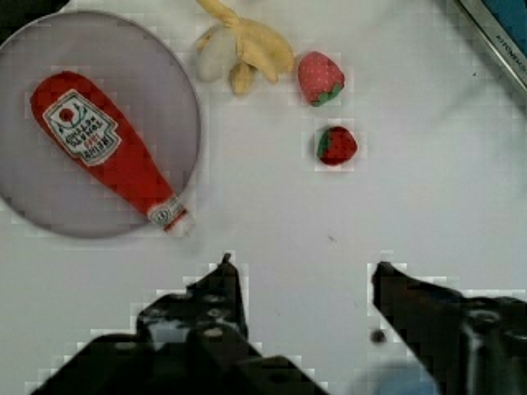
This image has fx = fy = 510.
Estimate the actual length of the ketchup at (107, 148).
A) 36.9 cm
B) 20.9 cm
B
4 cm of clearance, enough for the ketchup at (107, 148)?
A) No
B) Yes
A
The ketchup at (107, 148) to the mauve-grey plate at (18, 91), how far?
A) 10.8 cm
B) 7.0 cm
A
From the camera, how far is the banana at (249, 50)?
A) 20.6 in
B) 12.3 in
A
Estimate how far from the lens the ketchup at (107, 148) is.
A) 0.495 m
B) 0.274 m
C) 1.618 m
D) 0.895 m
A
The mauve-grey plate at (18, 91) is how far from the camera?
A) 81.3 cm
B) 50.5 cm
B
